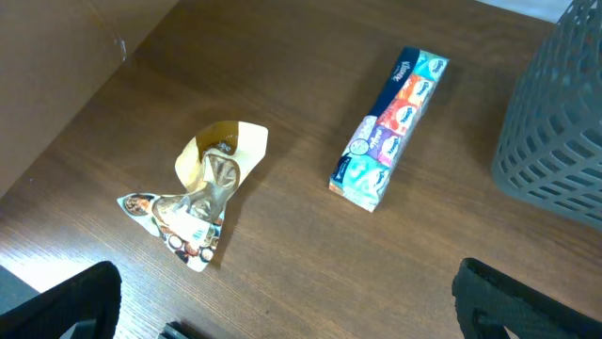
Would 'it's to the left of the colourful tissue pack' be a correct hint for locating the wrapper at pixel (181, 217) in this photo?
yes
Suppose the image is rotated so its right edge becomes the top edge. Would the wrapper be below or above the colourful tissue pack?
below
